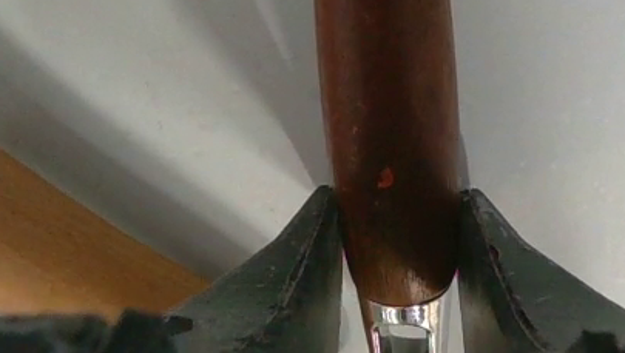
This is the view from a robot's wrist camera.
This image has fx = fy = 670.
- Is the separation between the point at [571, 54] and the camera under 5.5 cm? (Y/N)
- N
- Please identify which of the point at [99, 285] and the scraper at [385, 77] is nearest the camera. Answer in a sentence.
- It looks like the scraper at [385, 77] is nearer.
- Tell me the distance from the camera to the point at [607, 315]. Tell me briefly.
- About 7.6 cm from the camera.
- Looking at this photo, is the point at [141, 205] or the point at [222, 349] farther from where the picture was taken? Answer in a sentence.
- The point at [141, 205] is further away.
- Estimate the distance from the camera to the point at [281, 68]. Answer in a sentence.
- The point at [281, 68] sits about 13.8 cm away.
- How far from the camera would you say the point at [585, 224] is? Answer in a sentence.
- I'd estimate 15.0 cm.
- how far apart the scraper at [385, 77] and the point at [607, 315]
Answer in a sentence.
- They're about 5.3 cm apart.
